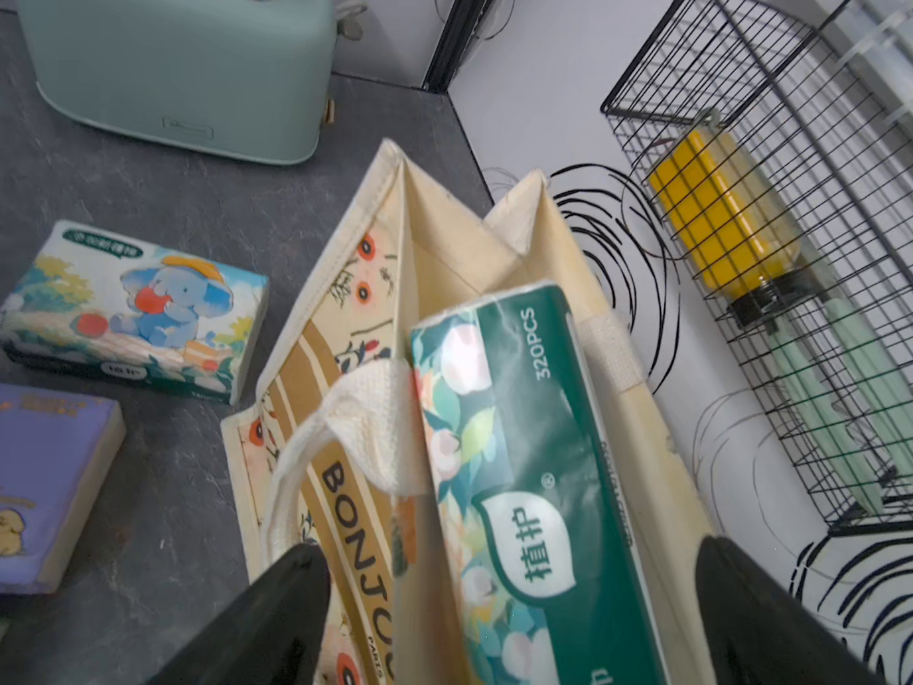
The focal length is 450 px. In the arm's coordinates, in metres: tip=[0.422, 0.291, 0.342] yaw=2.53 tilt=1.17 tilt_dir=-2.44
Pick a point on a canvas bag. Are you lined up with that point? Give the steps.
Canvas bag: pixel (412, 257)
Going straight down, the gripper lands at: (423, 589)
Offset right in the image ≈ -0.026 m
Offset up in the image ≈ 0.091 m
Image right, in the arm's axes = (cos(yaw), sin(yaw)) = (cos(2.53), sin(2.53)) = (-0.819, 0.574)
Image up, in the arm's axes = (-sin(yaw), cos(yaw)) = (-0.574, -0.819)
Move = offset right × image right + offset up × image up = -0.026 × (-0.819, 0.574) + 0.091 × (-0.574, -0.819) = (-0.031, -0.089) m
Goal = tip + move = (0.422, 0.291) + (-0.031, -0.089) = (0.391, 0.202) m
Distance to move = √((-0.031)² + (-0.089)²) = 0.094 m
Lined up (within 0.02 m)? 0.094 ≥ 0.02, so no
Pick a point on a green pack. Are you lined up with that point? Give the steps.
Green pack: pixel (540, 545)
Going straight down, the gripper lands at: (423, 589)
Offset right in the image ≈ 0.022 m
Offset up in the image ≈ 0.009 m
Image right, in the arm's axes = (cos(yaw), sin(yaw)) = (cos(2.53), sin(2.53)) = (-0.819, 0.574)
Image up, in the arm's axes = (-sin(yaw), cos(yaw)) = (-0.574, -0.819)
Move = offset right × image right + offset up × image up = 0.022 × (-0.819, 0.574) + 0.009 × (-0.574, -0.819) = (-0.023, 0.005) m
Goal = tip + move = (0.422, 0.291) + (-0.023, 0.005) = (0.399, 0.296) m
Distance to move = √((-0.023)² + 0.005²) = 0.024 m
Lined up (within 0.02 m)? 0.024 ≥ 0.02, so no
